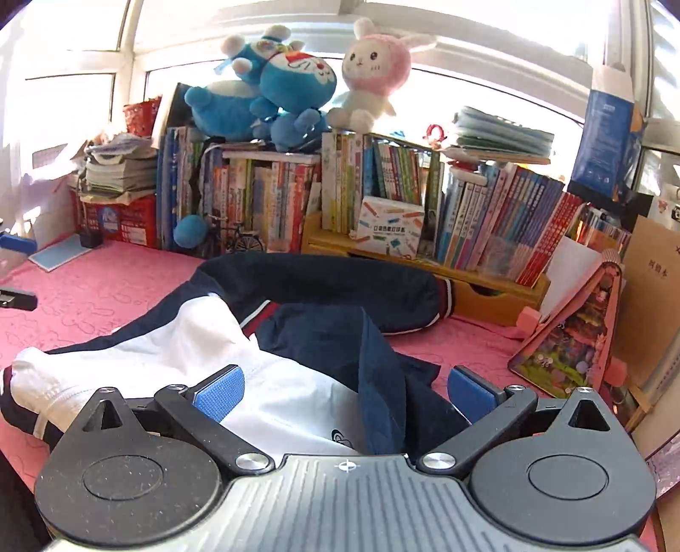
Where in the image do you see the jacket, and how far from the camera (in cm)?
(298, 323), 42.5 cm

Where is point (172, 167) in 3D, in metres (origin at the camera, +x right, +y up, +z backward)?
(-0.380, 0.270, -0.582)

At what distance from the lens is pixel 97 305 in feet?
1.459

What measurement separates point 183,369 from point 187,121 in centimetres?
54.0

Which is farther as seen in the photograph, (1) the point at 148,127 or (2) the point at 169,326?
(1) the point at 148,127

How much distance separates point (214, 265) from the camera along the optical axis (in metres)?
0.449

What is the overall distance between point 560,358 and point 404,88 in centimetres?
63.5

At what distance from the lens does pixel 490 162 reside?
52.2 centimetres

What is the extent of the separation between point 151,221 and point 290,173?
35.5 centimetres

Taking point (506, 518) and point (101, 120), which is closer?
point (506, 518)

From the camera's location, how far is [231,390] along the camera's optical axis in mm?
107

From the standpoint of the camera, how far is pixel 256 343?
401 mm

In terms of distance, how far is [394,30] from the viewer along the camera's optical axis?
51.9 cm

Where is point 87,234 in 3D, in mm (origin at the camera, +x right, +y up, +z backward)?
(-672, 150, -615)

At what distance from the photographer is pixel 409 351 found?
1.631ft

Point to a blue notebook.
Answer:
(60, 255)

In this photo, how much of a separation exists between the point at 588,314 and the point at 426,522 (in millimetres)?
484

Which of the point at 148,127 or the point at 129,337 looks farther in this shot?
the point at 148,127

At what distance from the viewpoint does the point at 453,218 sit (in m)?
0.561

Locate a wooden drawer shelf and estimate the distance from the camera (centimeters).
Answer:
(480, 289), 58.1 centimeters

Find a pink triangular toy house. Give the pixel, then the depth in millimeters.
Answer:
(574, 336), 401 millimeters
